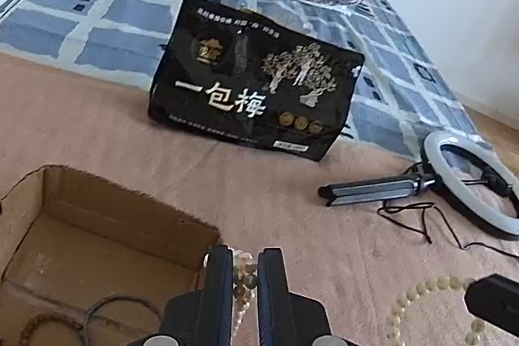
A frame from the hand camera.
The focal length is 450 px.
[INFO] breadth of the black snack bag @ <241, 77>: 148 mm
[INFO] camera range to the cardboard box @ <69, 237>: 360 mm
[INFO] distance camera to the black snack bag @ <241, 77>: 510 mm
